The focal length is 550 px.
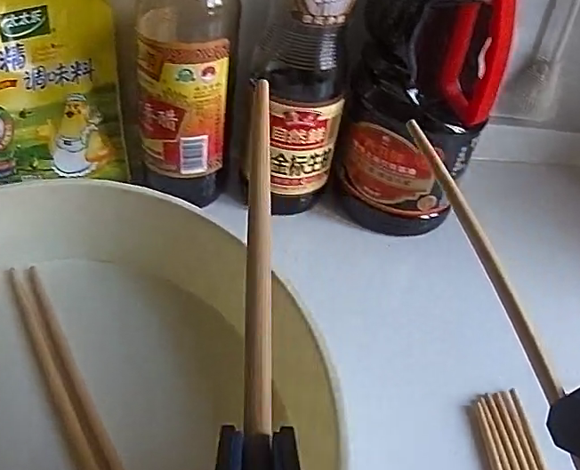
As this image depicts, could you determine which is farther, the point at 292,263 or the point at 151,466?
the point at 292,263

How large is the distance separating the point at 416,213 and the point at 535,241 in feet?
0.413

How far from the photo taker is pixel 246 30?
354 mm

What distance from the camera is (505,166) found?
503mm

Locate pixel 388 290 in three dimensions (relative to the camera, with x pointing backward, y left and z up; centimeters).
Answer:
(-37.3, -6.8, -3.8)

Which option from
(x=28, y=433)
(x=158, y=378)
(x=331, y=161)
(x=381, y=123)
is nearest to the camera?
(x=28, y=433)

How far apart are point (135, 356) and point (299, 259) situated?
0.465ft

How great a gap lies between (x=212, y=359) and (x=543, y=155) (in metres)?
0.407

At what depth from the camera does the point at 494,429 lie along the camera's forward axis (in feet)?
0.986

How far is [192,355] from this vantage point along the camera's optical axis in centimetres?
28.9

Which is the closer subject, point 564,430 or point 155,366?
point 564,430

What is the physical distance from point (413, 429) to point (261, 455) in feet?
0.693

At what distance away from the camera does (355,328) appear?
0.346m

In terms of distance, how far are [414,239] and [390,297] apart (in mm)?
65

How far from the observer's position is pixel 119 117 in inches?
14.92

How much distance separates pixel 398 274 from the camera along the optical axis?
384mm

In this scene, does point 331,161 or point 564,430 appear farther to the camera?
point 331,161

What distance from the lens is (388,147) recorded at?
359 mm

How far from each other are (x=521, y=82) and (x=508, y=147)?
71 millimetres

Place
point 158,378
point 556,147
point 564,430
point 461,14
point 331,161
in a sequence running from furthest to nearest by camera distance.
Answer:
1. point 556,147
2. point 331,161
3. point 461,14
4. point 158,378
5. point 564,430

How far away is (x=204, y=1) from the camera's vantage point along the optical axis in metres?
0.296

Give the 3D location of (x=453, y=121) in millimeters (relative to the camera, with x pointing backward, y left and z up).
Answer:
(-343, -107, 76)

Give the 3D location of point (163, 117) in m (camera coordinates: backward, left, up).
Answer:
(-0.338, 0.080, 0.077)
